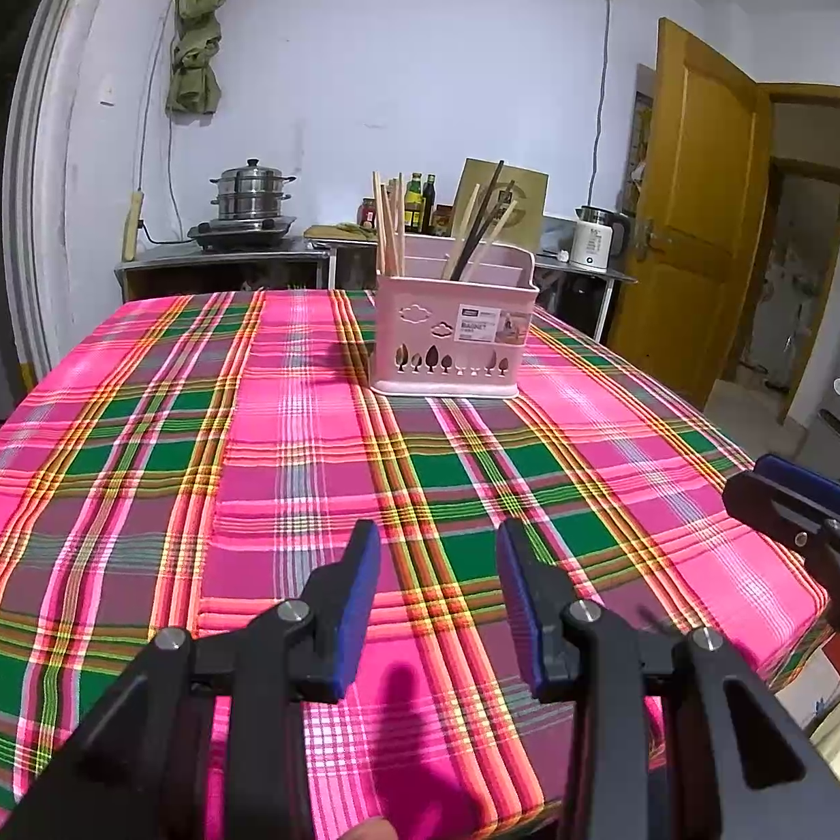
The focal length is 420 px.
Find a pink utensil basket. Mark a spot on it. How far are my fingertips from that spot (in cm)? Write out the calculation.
Where the fingertips would meet: pixel (434, 531), depth ≈ 13.1 cm
Pink utensil basket: pixel (443, 336), depth ≈ 36.6 cm
Forward = object depth - fingertip depth = 36.6 - 13.1 = 23.5 cm
Right of the fingertips ≈ 0.7 cm
Down from the fingertips ≈ -11.1 cm
Distance = √(forward² + right² + down²) = √(23.5² + 0.7² + (-11.1)²) = 26.0 cm
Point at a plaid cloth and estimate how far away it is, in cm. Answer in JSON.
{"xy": [209, 447], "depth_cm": 27.8}
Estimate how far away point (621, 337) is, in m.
1.603
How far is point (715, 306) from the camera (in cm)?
166.1
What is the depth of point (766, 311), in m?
2.756
